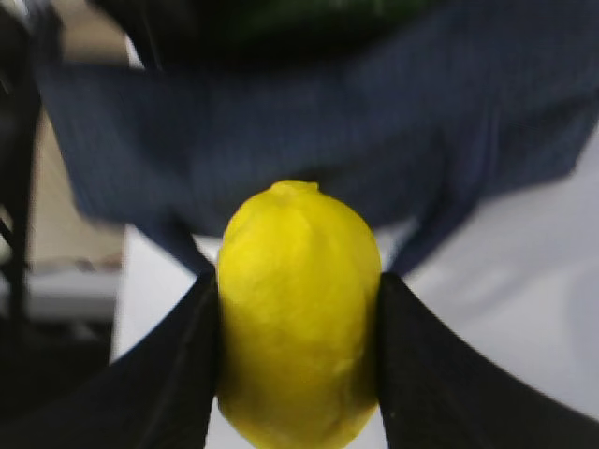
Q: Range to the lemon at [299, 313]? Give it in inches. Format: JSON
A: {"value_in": 3.9}
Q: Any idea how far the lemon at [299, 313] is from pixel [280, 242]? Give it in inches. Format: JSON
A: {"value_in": 0.6}
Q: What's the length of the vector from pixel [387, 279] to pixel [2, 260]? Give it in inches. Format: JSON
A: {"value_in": 17.8}
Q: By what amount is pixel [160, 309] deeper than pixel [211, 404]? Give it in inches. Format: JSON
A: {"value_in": 9.3}
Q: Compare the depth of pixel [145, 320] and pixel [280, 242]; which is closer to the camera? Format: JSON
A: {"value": "pixel [280, 242]"}
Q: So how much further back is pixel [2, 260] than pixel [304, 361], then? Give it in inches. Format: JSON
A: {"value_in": 13.5}
